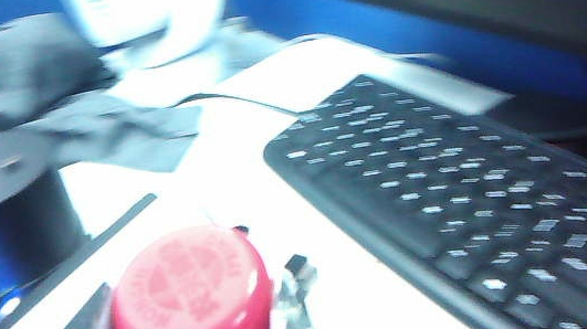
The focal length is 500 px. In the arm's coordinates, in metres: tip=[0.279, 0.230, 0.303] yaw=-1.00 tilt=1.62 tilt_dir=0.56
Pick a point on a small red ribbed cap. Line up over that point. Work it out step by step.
Small red ribbed cap: at (191, 294)
Spot straight below the gripper: (192, 287)
Error right in the image ≈ 0.001 m
Error up in the image ≈ -0.003 m
Image right, in the arm's axes = (cos(yaw), sin(yaw)) = (cos(-1.00), sin(-1.00)) = (0.540, -0.841)
Image up, in the arm's axes = (-sin(yaw), cos(yaw)) = (0.841, 0.540)
Move = error right × image right + error up × image up = 0.001 × (0.540, -0.841) + (-0.003) × (0.841, 0.540) = (-0.002, -0.002) m
Goal = tip + move = (0.279, 0.230) + (-0.002, -0.002) = (0.277, 0.228) m
Distance to move = √((-0.002)² + (-0.002)²) = 0.003 m
Already lined up (within 0.02 m)? 0.003 < 0.02, so yes
